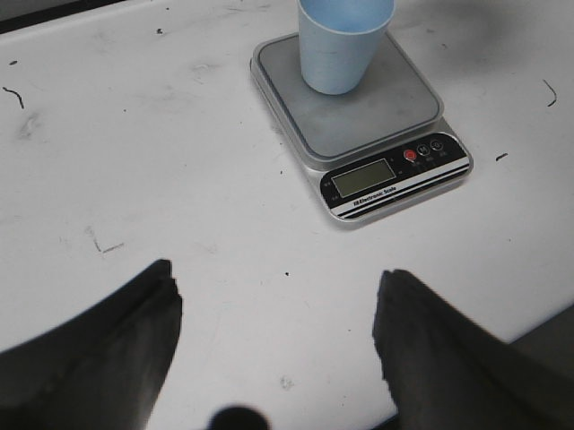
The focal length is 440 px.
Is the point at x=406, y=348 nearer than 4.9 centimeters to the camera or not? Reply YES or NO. NO
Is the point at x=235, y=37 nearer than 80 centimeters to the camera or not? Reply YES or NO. YES
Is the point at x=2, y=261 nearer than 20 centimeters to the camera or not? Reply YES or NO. NO
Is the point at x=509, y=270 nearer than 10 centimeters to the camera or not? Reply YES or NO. NO
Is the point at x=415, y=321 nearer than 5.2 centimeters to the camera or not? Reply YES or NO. NO
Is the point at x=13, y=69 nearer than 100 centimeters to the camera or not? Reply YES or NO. YES
